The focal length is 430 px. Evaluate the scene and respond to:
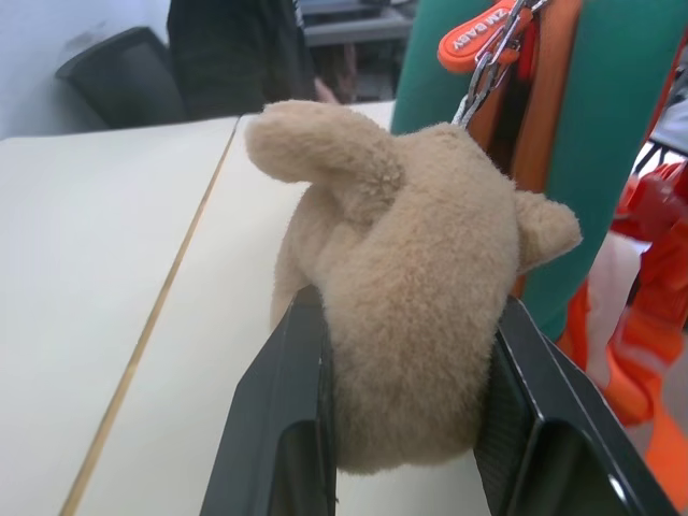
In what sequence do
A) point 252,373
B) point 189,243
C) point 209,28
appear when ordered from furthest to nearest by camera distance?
point 209,28, point 189,243, point 252,373

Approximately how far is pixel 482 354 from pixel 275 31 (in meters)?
0.953

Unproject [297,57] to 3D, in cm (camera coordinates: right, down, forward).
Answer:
(-9.9, -43.0, 89.4)

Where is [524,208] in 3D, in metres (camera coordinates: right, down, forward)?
(0.038, -0.011, 0.089)

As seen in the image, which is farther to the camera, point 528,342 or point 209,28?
point 209,28

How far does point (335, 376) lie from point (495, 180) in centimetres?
4.9

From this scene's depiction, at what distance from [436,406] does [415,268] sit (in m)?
0.022

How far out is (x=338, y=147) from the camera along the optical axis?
0.265 feet

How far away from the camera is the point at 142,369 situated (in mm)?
331

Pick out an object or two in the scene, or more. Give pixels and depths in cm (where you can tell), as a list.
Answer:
- plush charm (409, 312): 6.7 cm
- orange tag (478, 30)

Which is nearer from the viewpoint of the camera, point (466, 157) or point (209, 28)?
point (466, 157)

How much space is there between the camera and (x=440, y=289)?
0.068 m

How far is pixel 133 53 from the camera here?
893 millimetres

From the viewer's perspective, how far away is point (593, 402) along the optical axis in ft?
0.198

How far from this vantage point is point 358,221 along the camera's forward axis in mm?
80

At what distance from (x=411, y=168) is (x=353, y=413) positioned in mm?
46

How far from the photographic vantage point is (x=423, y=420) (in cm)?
6.7

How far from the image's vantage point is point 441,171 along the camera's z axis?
0.080m
